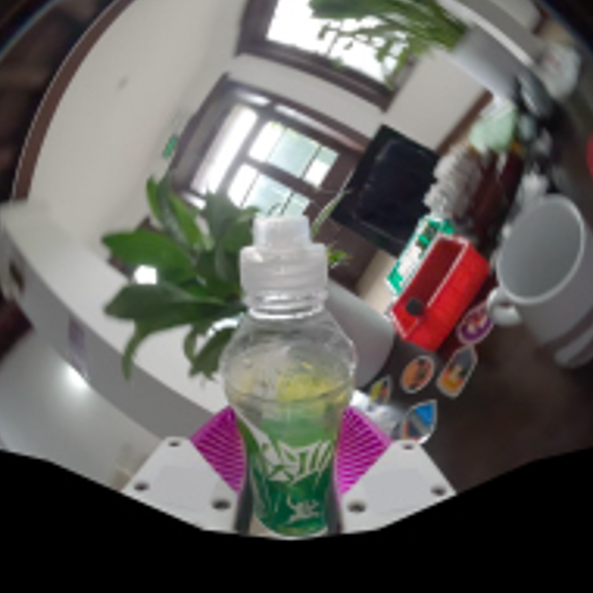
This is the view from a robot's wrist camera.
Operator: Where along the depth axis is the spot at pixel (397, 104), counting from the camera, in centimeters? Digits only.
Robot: 241.9
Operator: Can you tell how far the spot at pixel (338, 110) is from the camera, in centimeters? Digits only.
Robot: 270.5
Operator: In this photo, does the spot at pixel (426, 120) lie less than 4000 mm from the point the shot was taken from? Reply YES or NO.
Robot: YES
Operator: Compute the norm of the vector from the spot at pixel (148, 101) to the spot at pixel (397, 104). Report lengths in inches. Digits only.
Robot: 112.2
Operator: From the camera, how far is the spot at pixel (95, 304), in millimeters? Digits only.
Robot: 891
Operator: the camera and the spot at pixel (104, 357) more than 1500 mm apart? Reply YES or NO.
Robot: NO
